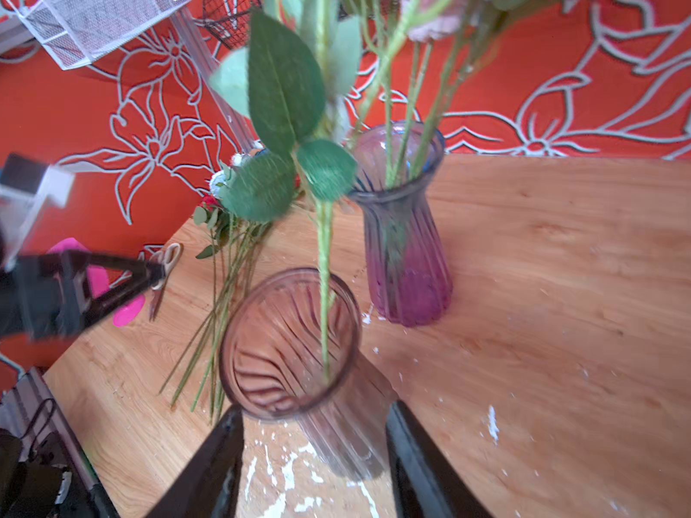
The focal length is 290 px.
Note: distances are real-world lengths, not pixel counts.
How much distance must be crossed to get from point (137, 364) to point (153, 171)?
1.444 feet

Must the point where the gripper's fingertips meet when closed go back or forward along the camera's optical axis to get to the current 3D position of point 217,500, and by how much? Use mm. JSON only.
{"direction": "back", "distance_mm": 23}

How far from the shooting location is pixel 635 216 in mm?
413

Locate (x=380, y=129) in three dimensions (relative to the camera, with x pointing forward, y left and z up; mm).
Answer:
(292, -33, 121)

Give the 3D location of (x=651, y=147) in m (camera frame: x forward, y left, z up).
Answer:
(0.466, -0.443, 0.153)

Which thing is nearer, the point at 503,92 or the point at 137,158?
the point at 503,92

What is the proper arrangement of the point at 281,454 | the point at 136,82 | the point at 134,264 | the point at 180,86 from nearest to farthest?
the point at 134,264 < the point at 281,454 < the point at 136,82 < the point at 180,86

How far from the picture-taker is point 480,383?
1.113 ft

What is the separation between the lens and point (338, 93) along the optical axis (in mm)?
139

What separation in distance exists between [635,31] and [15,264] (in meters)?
0.72

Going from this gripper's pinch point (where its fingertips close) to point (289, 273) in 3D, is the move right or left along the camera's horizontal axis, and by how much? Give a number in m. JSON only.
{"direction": "left", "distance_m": 0.035}

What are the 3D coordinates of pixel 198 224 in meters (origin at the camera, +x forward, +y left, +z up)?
(0.643, 0.344, 0.076)

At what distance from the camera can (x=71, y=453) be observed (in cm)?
40.7

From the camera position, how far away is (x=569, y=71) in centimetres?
45.4

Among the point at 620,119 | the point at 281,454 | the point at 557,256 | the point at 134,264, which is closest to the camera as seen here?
the point at 134,264

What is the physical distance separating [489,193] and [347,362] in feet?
1.44

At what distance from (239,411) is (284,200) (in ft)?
0.31

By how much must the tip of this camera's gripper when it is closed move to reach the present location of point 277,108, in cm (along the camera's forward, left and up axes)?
(2.2, 2.0, 10.7)

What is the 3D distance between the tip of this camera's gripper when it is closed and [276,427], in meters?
0.32

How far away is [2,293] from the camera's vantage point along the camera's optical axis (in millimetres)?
204

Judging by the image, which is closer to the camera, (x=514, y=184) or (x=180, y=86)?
(x=514, y=184)

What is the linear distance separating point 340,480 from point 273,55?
36.1cm

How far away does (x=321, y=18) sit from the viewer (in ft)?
0.42

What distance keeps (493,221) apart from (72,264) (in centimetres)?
52.0

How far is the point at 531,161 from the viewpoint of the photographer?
520 mm

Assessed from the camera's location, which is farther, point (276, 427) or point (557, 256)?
point (557, 256)

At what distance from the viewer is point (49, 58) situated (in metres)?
0.48
